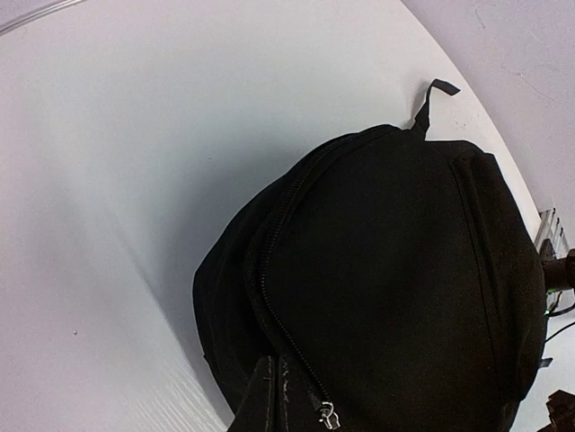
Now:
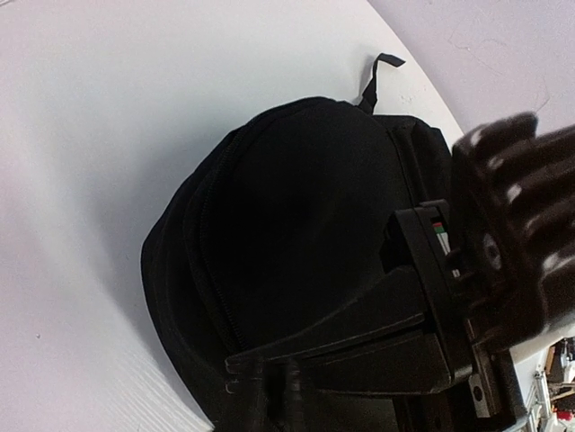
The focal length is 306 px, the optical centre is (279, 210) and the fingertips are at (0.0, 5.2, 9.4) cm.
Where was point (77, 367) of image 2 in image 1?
[113, 369]
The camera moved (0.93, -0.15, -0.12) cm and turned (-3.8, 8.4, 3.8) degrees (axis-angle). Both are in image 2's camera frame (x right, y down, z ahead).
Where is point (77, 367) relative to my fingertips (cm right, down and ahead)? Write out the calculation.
Match in image 1: (113, 369)
Lens distortion: too large to triangulate
Depth by eye ≈ 19.5 cm
Right of the camera ≈ -17.0 cm
Down from the camera ≈ 13.2 cm
From the fingertips = (right, down, depth) − fingertips = (-17.0, 13.2, 19.5) − (0.0, 5.2, 9.4) = (-17.0, 8.0, 10.1) cm
Between the fingers? no
